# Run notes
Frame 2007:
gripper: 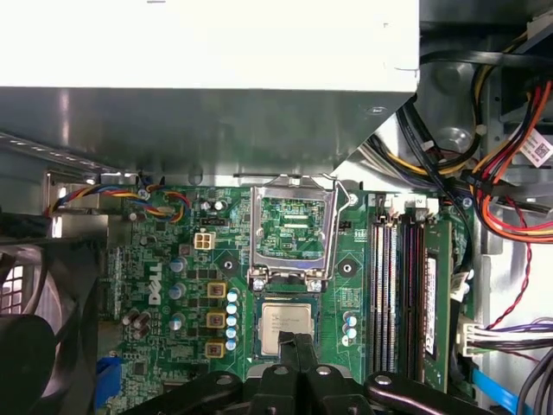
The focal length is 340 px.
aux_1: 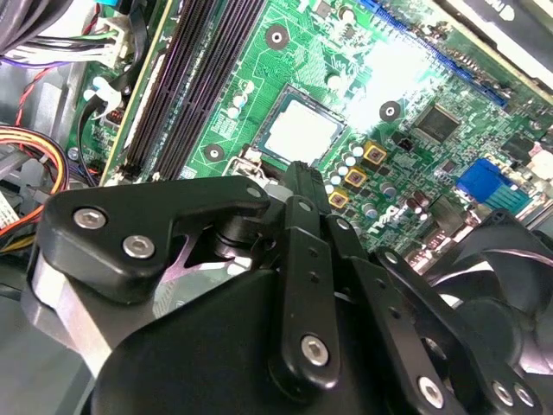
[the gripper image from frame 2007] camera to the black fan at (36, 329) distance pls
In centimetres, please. About 12.6 cm.
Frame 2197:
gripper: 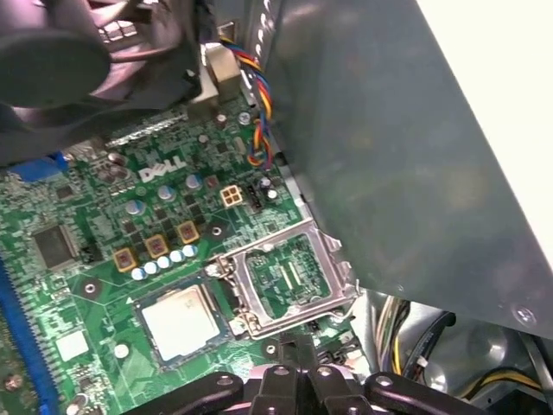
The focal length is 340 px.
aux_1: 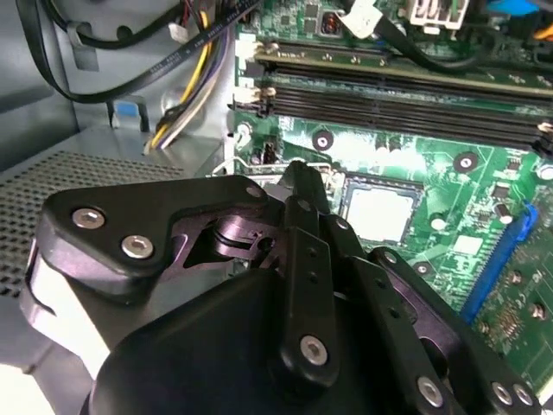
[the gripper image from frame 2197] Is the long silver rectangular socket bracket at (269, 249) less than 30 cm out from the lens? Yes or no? Yes.
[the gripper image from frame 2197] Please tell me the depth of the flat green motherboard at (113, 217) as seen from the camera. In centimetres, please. About 19.3 cm.
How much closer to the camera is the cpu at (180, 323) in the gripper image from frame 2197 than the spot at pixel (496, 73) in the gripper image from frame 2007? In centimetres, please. 3.7 cm.
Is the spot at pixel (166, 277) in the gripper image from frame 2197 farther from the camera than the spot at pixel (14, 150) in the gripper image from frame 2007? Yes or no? Yes.
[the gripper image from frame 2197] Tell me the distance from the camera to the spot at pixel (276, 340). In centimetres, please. About 19.8 cm.
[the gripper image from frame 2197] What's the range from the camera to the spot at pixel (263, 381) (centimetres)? About 10.1 cm.
